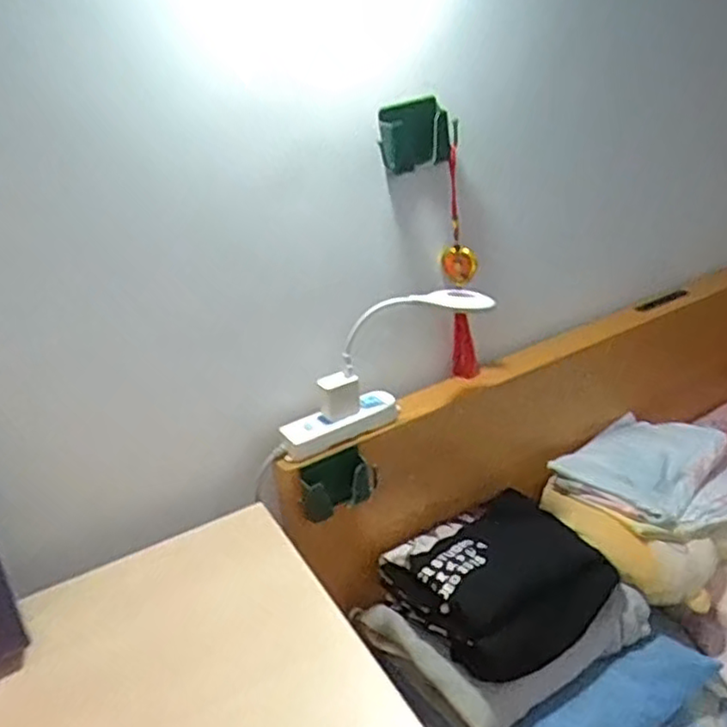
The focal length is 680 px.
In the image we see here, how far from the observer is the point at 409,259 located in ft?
3.319

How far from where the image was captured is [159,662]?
27.84 inches

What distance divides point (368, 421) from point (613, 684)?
0.481 meters

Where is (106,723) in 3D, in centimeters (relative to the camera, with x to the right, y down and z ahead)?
(-24.7, 34.5, 65.0)

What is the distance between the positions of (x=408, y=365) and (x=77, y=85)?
0.626 m

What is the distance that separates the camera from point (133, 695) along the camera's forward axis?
26.62 inches

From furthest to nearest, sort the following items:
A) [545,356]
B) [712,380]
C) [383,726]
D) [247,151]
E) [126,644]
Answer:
[712,380], [545,356], [247,151], [126,644], [383,726]

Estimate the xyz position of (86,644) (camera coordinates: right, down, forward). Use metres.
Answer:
(-0.297, 0.301, 0.726)

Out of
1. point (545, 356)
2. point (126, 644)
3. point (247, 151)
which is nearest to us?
point (126, 644)

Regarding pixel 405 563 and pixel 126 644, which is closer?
pixel 126 644

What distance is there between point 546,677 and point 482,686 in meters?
0.088

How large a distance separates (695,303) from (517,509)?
489 mm

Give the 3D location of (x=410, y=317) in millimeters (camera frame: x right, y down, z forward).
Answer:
(71, -69, 1025)

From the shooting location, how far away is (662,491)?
1.071 m

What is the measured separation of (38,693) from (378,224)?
0.686 m

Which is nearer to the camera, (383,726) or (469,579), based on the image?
(383,726)

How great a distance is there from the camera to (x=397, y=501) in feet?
3.318

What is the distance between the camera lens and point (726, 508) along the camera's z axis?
105.3 centimetres

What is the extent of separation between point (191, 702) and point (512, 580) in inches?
17.61

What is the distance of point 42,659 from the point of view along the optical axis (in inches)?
27.73

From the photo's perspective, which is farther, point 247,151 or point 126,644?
point 247,151

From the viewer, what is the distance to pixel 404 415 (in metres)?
0.991

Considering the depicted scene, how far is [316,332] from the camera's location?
3.137 feet
